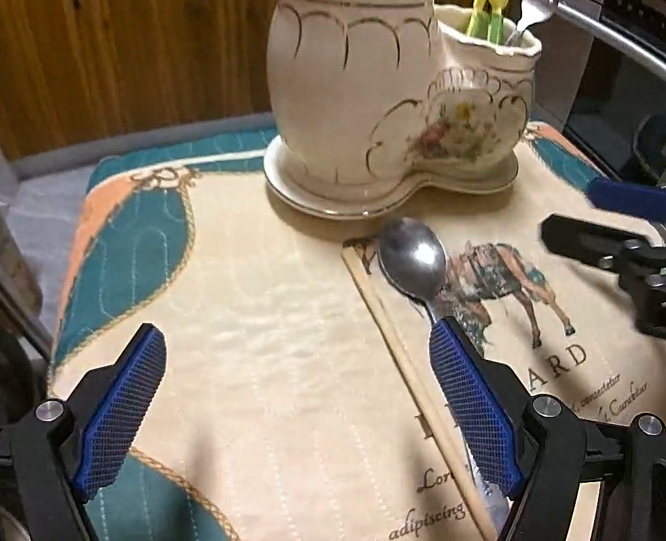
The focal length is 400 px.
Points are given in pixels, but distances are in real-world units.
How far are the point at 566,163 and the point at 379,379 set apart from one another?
268 mm

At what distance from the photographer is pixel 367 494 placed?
5.95 inches

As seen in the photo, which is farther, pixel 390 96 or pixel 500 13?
pixel 500 13

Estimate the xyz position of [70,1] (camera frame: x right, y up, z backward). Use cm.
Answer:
(-62.5, 63.0, -65.0)

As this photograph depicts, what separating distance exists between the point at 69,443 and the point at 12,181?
1302 millimetres

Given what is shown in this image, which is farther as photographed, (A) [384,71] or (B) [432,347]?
(A) [384,71]

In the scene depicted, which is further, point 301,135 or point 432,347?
point 301,135

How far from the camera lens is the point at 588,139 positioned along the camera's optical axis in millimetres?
518

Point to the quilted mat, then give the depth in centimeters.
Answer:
(273, 352), 19.1 centimeters

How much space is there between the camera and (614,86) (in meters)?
0.428

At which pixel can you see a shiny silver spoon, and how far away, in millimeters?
[413,258], 221 millimeters

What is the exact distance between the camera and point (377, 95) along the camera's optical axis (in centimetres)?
17.1

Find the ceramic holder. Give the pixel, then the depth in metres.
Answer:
[364,97], 0.171 metres

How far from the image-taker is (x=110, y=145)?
3.328 ft

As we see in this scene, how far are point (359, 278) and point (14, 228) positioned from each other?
1.110m

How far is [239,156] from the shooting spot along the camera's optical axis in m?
0.284

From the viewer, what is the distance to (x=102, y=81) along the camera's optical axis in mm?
852

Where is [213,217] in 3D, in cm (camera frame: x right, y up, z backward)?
(-7.4, 3.2, -24.1)

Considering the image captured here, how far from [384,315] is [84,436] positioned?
16.0 cm

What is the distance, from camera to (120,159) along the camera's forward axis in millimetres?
280
